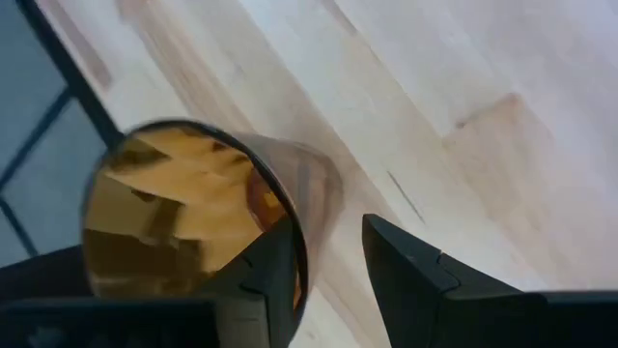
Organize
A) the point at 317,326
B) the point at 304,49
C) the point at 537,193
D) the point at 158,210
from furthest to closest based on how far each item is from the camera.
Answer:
1. the point at 317,326
2. the point at 304,49
3. the point at 537,193
4. the point at 158,210

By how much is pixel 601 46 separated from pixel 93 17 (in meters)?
0.33

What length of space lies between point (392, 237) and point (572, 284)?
0.14 m

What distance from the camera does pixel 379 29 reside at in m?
0.18

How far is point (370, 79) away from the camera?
0.18 metres

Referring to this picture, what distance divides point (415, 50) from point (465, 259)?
12.0 cm

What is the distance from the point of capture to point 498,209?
0.552 ft

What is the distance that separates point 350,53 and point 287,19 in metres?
0.05

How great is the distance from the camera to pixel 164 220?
0.14 m

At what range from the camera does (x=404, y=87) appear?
177 mm

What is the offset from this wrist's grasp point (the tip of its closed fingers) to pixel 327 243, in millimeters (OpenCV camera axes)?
(3, 25, 94)

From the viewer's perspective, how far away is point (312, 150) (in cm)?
19.9

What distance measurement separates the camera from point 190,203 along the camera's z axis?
15.1 centimetres

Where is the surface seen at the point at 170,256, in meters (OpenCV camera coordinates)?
(-0.061, 0.036, 0.139)

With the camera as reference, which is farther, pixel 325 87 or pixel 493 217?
pixel 325 87

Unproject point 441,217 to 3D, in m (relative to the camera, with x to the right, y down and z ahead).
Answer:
(0.076, 0.025, 0.179)

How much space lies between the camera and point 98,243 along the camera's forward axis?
4.67 inches

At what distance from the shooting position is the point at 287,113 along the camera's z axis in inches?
7.97

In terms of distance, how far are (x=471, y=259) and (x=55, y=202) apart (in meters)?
1.28

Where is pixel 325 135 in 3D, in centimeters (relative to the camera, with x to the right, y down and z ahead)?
(1.1, -2.4, 19.6)

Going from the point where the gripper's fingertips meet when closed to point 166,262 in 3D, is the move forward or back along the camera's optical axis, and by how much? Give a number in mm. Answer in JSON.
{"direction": "forward", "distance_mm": 28}

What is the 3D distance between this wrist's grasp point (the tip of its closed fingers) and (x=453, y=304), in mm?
55

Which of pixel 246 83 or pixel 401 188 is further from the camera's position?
pixel 246 83

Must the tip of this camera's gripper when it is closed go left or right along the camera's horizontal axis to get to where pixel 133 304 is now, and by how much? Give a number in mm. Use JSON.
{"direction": "left", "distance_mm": 30}

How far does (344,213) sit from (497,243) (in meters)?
0.09

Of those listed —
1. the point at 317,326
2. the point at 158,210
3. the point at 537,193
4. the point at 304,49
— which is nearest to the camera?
the point at 158,210
